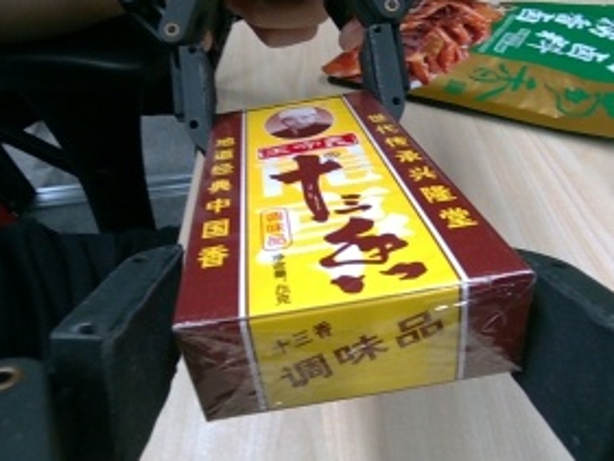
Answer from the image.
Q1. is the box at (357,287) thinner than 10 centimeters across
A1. Yes.

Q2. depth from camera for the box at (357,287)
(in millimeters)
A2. It's roughly 88 millimeters from the lens.

